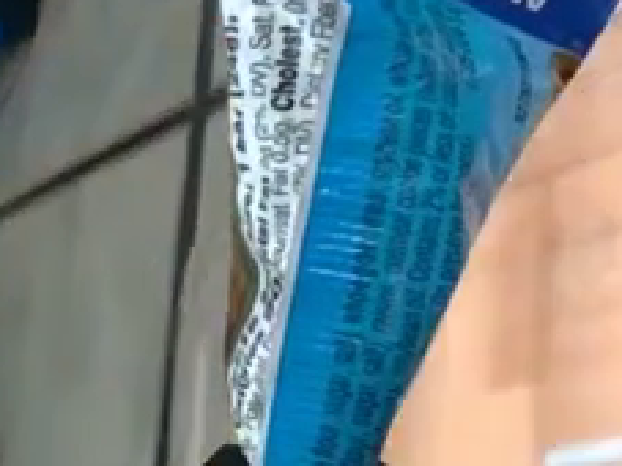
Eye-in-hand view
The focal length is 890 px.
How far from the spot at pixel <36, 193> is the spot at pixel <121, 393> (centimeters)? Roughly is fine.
101 cm
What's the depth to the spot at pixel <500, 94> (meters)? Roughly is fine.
0.08 m
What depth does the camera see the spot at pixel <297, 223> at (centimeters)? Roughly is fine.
8 cm
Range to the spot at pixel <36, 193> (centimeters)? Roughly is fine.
287 cm
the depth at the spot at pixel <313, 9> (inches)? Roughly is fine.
3 in
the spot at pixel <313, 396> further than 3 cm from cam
yes
